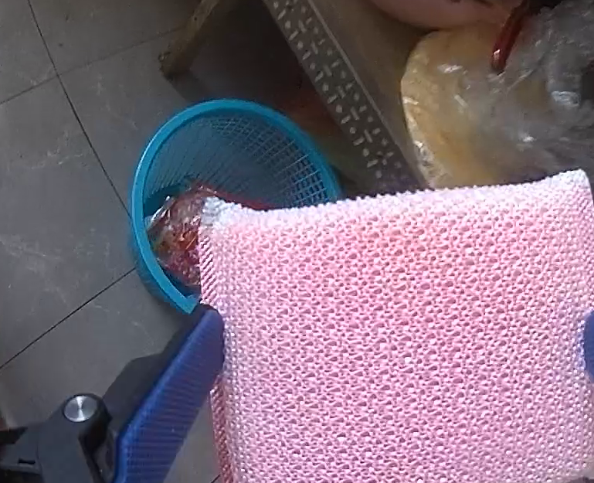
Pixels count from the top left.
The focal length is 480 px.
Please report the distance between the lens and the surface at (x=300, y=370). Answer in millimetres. The surface at (x=300, y=370) sits about 113mm away.
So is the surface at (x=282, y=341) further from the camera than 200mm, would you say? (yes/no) no
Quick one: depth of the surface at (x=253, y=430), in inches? 4.5in.
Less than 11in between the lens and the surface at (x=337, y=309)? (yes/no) yes
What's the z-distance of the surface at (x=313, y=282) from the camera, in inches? Close to 4.5in.
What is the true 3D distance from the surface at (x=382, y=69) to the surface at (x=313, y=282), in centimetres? I'd say 36.8cm.
